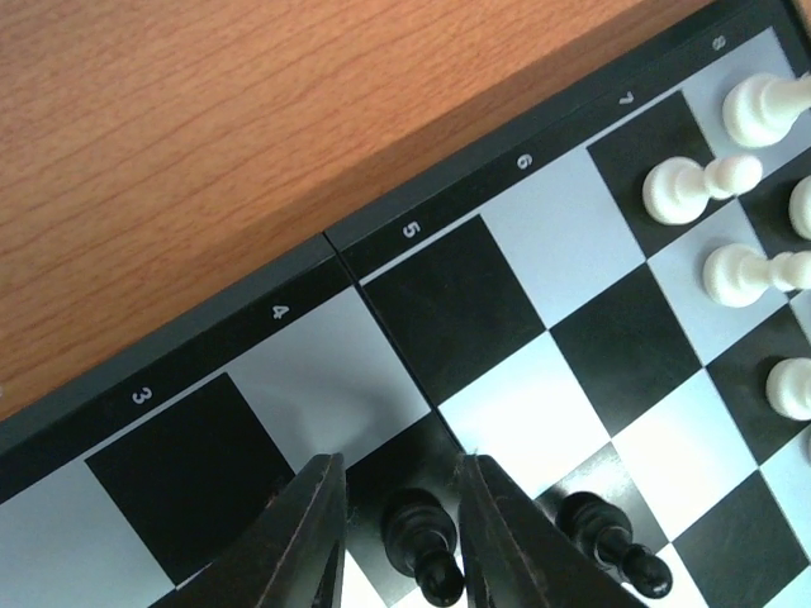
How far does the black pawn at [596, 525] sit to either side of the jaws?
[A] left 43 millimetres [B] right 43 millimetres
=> B
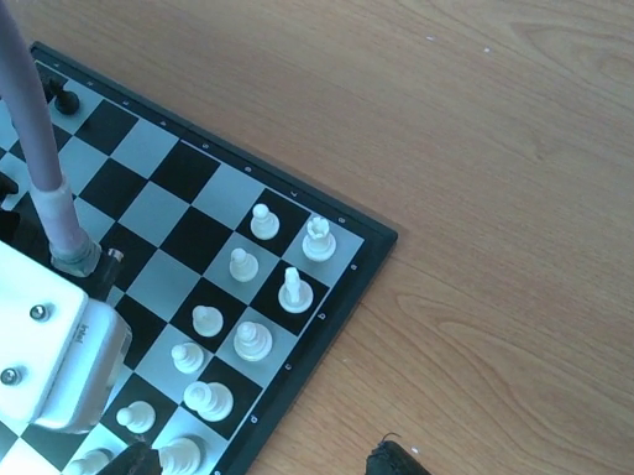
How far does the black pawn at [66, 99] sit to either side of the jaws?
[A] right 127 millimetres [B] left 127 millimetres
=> B
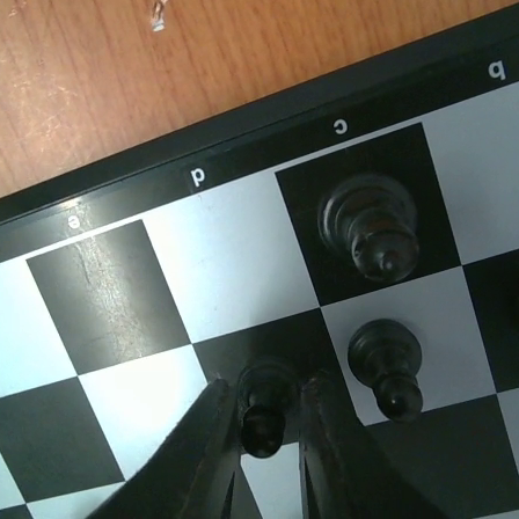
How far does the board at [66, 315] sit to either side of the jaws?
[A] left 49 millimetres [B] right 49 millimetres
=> A
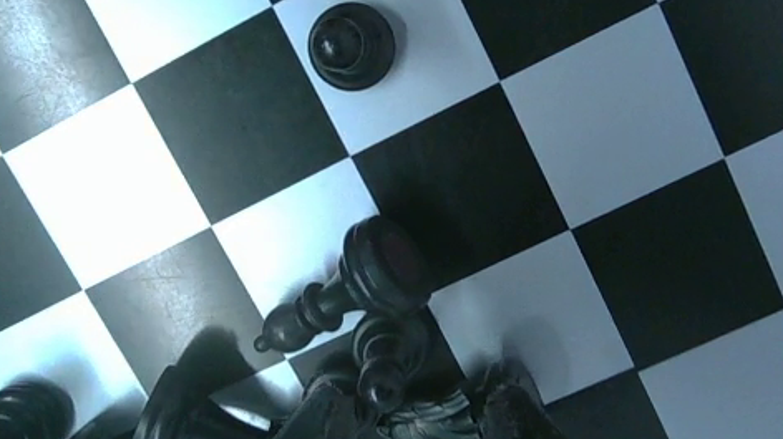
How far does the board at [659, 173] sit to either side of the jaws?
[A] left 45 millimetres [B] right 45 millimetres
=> B
